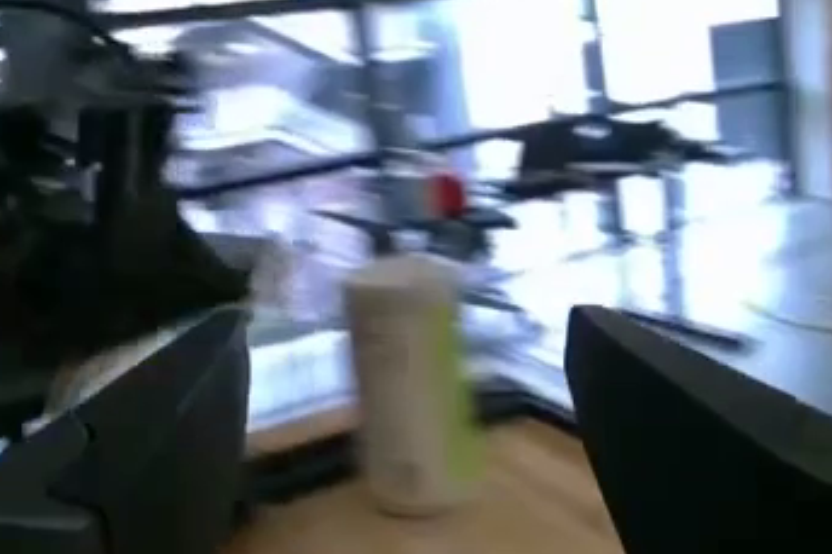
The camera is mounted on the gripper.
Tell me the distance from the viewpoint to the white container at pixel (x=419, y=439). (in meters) 0.674 m
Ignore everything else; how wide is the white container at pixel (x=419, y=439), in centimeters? 9.3 cm
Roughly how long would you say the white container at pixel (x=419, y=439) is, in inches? 8.8 in
